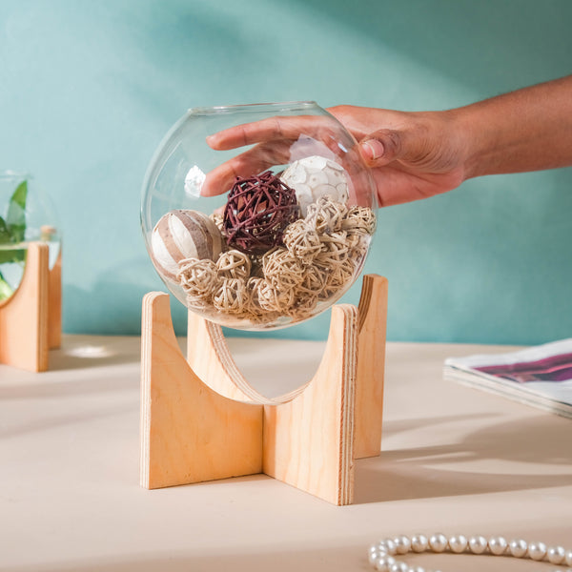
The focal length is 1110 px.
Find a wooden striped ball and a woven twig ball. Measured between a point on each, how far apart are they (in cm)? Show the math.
Wooden striped ball: at (183, 240), depth ~ 69.7 cm
Woven twig ball: at (258, 213), depth ~ 68.2 cm
Offset across the image ~ 5.0 cm
Depth offset = 69.7 - 68.2 = 1.5 cm
Distance = sqrt(offset across the image**2 + depth offset**2) = sqrt(5.0**2 + 1.5**2) = 5.2 cm
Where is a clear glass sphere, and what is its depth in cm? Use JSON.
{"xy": [257, 213], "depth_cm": 68.2}
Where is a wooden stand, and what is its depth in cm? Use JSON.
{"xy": [255, 423], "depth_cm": 80.1}
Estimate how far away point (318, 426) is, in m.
0.749
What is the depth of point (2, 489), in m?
0.735
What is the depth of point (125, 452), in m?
0.824
